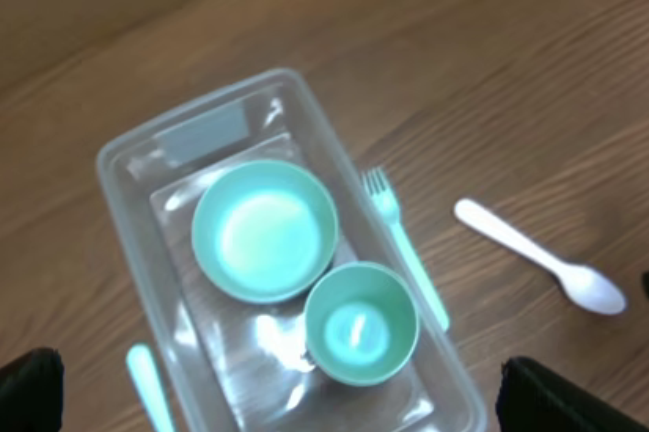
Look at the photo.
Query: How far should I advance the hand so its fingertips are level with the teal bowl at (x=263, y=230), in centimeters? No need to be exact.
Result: Around 33 centimeters.
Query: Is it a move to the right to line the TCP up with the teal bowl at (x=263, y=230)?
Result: No.
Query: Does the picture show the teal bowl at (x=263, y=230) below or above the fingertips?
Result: Above.
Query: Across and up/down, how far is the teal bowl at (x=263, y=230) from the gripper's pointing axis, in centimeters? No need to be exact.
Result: Left: 2 centimeters; down: 16 centimeters.
